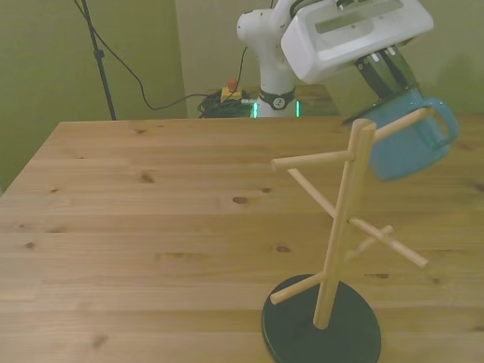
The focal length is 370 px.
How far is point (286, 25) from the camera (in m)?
0.41
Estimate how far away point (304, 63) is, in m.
0.40
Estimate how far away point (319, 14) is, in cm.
42.0
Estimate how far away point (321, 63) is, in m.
0.40
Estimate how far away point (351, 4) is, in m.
0.44
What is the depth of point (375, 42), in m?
0.43
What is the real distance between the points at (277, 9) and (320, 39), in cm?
6.4
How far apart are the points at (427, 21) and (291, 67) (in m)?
0.19
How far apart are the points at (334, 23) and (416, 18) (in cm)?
11.7
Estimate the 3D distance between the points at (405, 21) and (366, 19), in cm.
5.4
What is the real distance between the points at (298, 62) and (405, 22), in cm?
15.2
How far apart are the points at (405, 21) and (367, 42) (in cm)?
7.0
